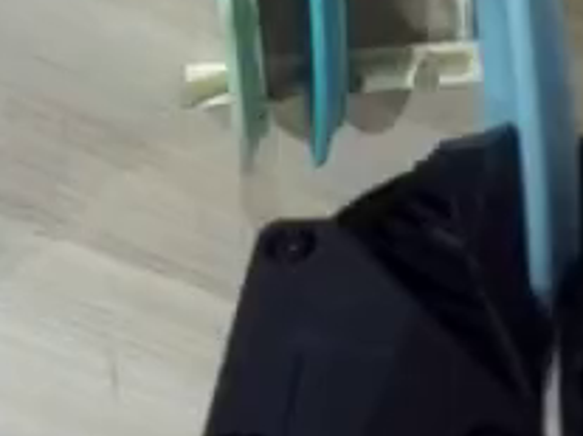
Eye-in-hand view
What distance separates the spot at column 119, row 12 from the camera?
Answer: 0.399 m
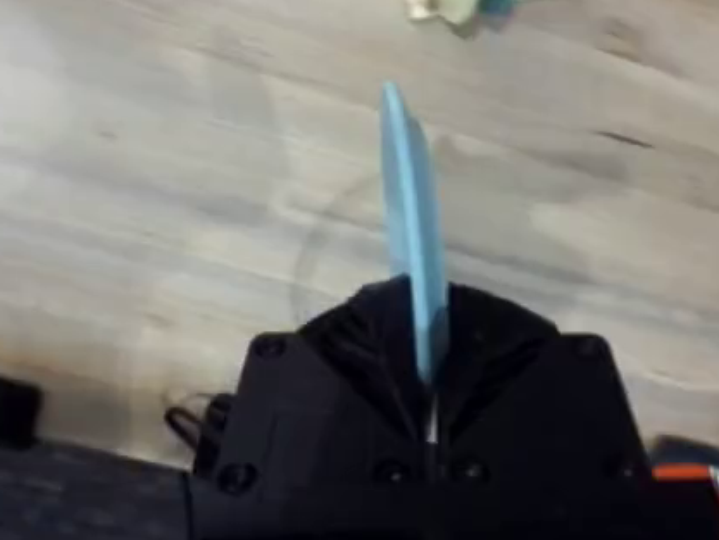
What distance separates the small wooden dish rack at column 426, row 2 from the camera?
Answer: 0.443 m
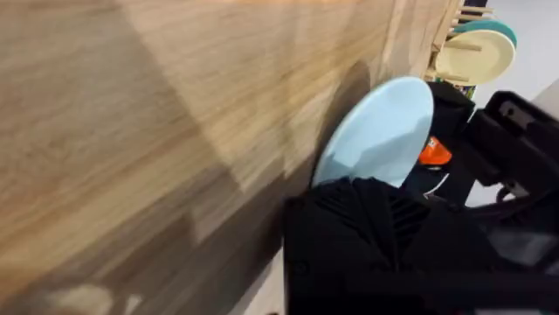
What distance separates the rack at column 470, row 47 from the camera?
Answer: 0.524 m
